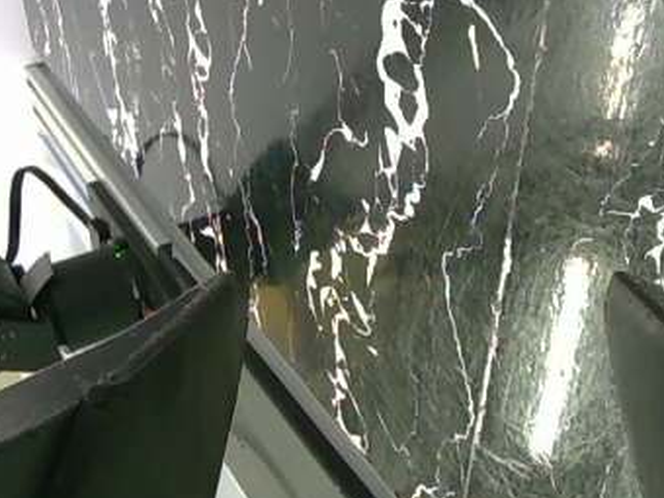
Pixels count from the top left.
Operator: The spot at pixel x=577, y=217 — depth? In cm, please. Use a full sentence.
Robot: The z-distance from the camera to the spot at pixel x=577, y=217 is 17.6 cm.
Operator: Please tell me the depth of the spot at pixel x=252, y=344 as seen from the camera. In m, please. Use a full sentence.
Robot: The camera sees the spot at pixel x=252, y=344 at a depth of 0.422 m.
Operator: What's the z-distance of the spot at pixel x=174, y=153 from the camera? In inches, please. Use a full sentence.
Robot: The z-distance from the camera to the spot at pixel x=174, y=153 is 17.1 in.
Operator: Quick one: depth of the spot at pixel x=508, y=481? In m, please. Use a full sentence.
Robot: Looking through the camera, the spot at pixel x=508, y=481 is about 0.241 m away.
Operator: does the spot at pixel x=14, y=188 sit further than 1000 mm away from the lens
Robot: no
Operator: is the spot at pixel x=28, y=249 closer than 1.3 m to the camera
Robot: yes
